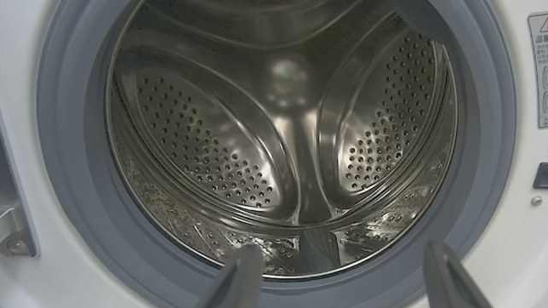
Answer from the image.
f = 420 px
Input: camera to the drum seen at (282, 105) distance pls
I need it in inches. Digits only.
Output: 26.7
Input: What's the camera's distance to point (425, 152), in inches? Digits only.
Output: 25.5
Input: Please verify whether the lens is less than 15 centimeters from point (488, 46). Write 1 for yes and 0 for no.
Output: 0
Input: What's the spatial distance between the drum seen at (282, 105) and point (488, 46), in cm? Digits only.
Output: 42.0
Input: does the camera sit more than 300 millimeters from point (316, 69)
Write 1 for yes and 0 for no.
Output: 1
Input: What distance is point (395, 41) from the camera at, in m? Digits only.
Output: 0.597
